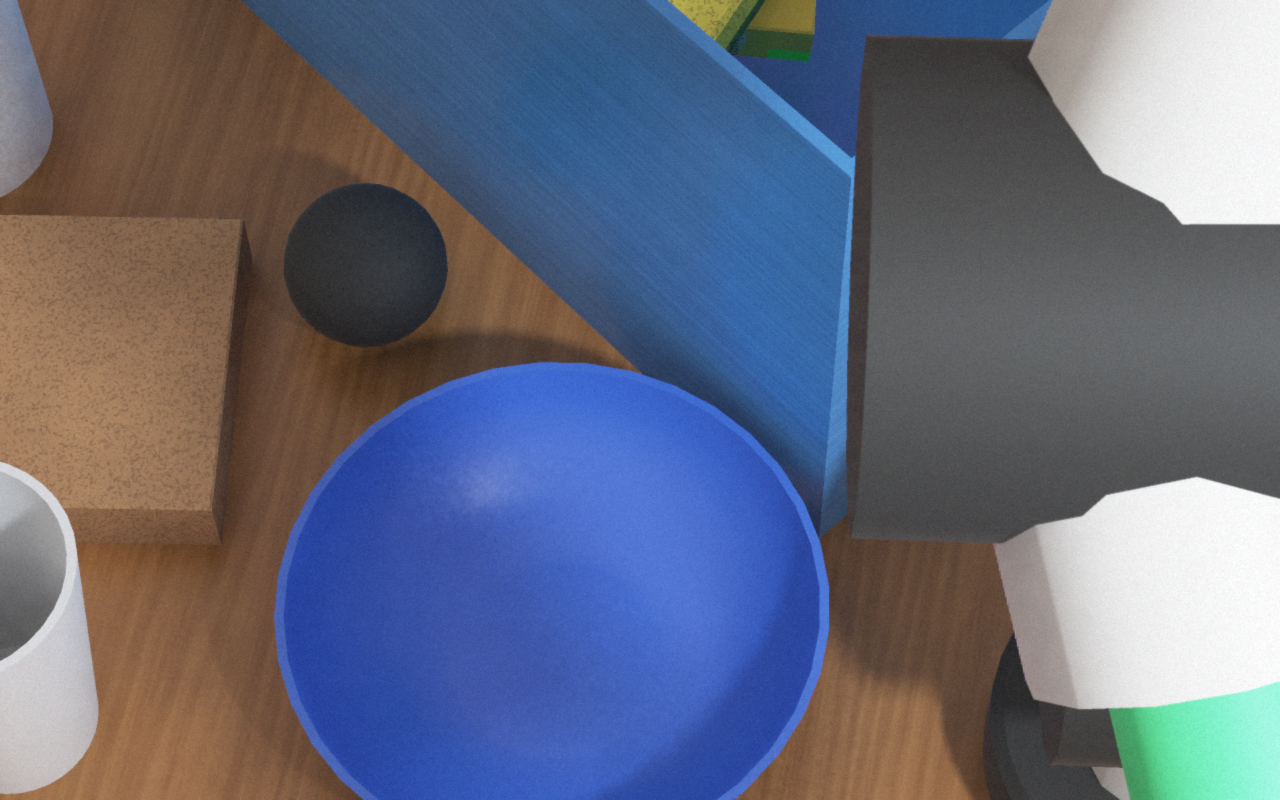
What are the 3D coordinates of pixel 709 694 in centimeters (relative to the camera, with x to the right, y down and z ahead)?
(2.3, 9.6, 100.0)

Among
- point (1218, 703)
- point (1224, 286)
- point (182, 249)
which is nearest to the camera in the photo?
point (1224, 286)

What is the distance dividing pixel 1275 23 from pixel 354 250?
0.555 m

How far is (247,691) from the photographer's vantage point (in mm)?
1010

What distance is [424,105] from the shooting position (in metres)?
1.068

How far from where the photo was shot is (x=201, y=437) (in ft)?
3.368

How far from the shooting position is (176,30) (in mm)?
1143

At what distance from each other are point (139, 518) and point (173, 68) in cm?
19.9

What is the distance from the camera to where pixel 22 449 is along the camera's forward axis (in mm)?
1025

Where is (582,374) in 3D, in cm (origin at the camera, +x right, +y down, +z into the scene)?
(-1.9, -0.8, 101.5)

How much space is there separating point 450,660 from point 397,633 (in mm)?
20

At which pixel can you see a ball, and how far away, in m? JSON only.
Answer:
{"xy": [365, 265], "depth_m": 1.029}

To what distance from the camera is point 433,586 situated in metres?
1.022

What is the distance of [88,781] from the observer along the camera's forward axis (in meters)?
0.994

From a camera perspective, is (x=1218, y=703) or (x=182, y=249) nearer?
(x=1218, y=703)

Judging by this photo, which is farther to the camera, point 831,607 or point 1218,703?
point 831,607

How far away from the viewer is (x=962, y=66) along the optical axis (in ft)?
1.812

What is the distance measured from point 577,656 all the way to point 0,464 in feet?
0.666
